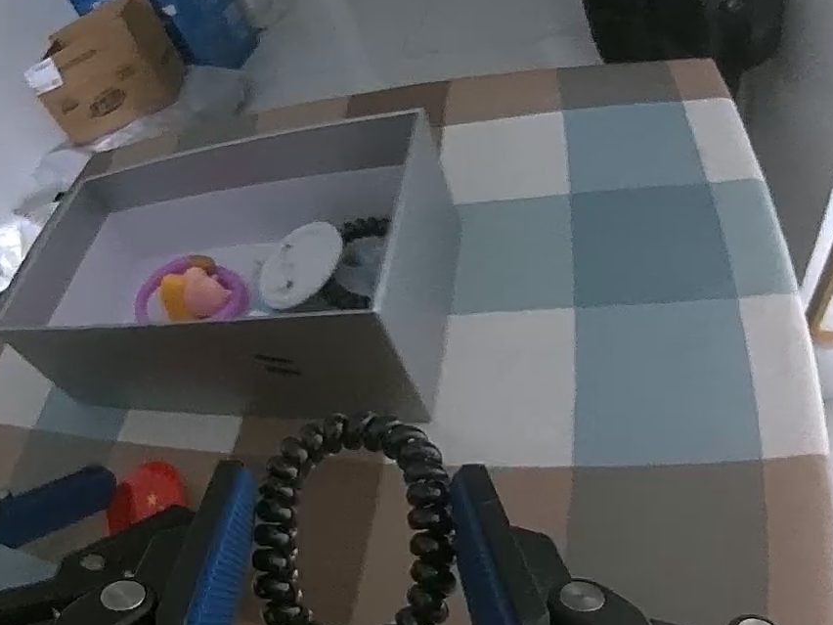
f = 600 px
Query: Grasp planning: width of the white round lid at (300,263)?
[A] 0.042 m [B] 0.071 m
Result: [A]
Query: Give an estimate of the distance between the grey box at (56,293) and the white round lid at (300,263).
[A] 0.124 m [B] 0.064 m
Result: [A]
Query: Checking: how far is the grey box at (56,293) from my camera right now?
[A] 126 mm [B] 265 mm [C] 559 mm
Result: [B]
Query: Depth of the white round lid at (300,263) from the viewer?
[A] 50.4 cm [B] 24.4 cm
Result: [B]
